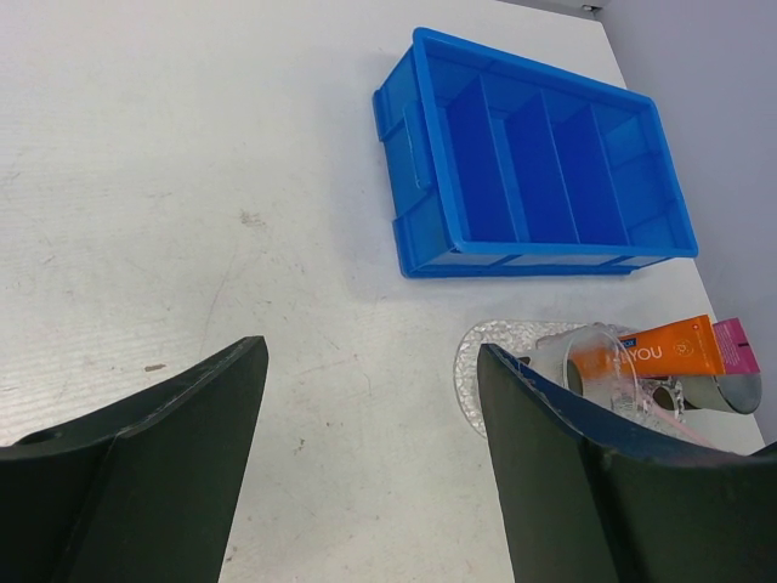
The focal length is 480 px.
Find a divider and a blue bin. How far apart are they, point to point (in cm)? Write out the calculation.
Divider: pixel (597, 215), depth ≈ 53.1 cm
Blue bin: pixel (529, 169), depth ≈ 50.7 cm
Difference across the image ≈ 9.5 cm
Depth difference = 53.1 − 50.7 = 2.4 cm
Distance = √(difference across the image² + depth difference²) = √(9.5² + 2.4²) = 9.8 cm
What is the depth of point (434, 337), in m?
0.425
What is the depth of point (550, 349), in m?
0.364
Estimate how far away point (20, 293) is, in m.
0.285
